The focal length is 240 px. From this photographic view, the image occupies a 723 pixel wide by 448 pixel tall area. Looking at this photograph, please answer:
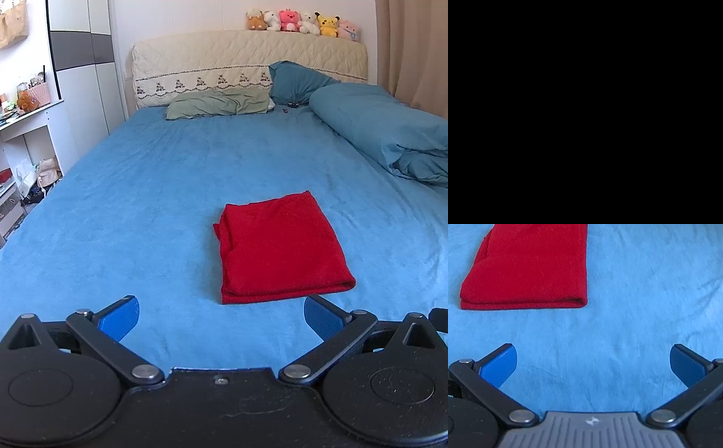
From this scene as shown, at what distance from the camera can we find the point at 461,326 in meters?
0.39

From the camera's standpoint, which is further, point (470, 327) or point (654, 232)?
point (654, 232)

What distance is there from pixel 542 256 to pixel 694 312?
12.48 inches

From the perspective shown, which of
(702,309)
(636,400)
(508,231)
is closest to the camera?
(636,400)

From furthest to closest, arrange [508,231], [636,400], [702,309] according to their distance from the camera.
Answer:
[508,231], [702,309], [636,400]

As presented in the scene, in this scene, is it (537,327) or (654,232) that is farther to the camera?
(654,232)

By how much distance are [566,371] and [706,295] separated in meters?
0.29

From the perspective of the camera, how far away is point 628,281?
0.44 m

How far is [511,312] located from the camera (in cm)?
40.3

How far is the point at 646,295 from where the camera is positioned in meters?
0.42

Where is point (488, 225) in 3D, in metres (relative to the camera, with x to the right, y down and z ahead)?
(-0.270, -0.289, 0.566)

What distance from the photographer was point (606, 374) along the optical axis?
34.0 cm

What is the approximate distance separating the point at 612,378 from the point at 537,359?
11.2cm

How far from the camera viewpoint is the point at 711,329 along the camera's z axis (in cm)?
37.0

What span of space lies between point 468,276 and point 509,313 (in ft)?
0.44

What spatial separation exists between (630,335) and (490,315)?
0.24 meters

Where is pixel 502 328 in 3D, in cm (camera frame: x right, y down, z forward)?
(-13.7, -0.9, 38.5)

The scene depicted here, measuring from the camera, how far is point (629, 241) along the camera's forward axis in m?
0.51

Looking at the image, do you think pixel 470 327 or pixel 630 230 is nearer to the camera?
pixel 470 327

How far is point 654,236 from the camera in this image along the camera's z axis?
51.2 cm

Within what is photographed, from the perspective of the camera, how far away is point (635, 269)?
0.46m

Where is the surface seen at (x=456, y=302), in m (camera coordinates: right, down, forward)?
(-0.250, -0.056, 0.416)

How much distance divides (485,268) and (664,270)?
0.36m
